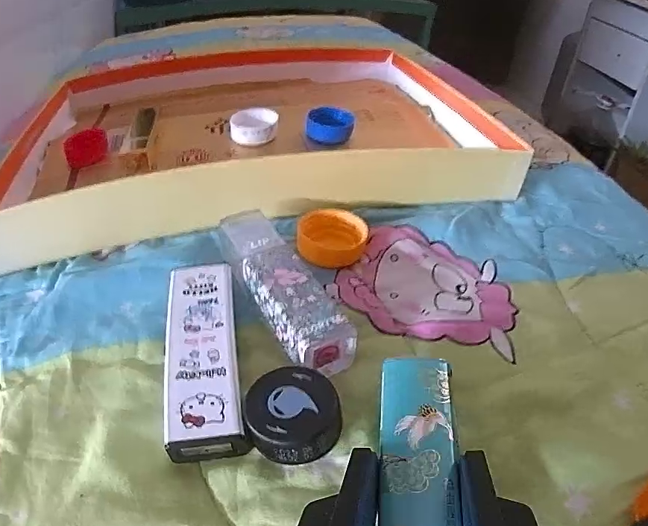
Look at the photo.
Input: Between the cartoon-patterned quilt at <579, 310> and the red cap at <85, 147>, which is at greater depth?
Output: The red cap is farther.
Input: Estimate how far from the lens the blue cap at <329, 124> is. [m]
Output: About 0.301 metres from the camera.
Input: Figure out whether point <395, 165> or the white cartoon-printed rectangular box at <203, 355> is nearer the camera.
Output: The white cartoon-printed rectangular box at <203, 355>, by the look of it.
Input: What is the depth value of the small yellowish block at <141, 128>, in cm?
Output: Depth: 26.2 centimetres.
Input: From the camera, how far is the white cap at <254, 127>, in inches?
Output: Approximately 10.9 inches.
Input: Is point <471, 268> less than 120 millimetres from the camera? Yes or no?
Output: No.
